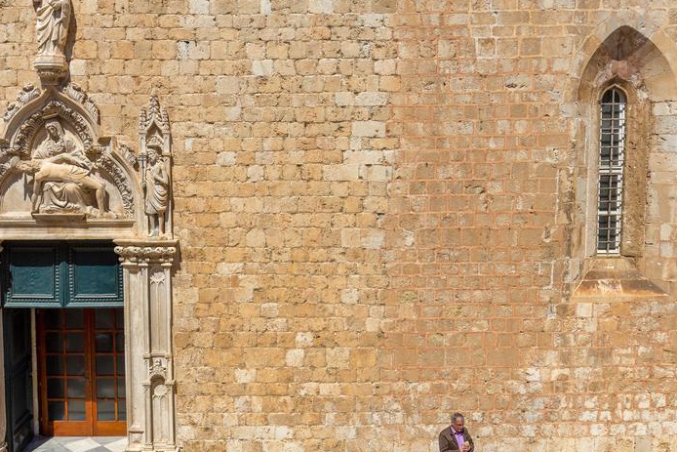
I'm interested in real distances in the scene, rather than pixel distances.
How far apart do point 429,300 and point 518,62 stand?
3.18 metres

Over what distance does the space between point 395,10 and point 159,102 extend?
3146 mm

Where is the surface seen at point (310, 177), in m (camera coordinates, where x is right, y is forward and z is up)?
(-0.36, 8.12, 0.62)

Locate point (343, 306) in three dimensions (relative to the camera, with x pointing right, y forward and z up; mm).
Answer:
(63, 8273, -1025)

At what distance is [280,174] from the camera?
26.6 feet

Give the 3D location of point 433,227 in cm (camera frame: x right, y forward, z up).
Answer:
(120, 824, -2)

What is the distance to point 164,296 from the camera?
8135 mm

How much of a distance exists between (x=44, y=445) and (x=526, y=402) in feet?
21.8

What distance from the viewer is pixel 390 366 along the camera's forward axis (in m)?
8.36

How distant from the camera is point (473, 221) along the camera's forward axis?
8.27m

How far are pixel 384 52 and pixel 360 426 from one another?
4.78 metres

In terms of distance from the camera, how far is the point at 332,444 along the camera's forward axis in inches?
332

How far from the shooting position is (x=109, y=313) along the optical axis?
9.00 meters

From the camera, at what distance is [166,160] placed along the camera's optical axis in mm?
7932

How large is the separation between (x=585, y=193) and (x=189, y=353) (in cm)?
552

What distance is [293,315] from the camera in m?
8.27

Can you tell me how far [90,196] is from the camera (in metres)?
8.11

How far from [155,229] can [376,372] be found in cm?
336
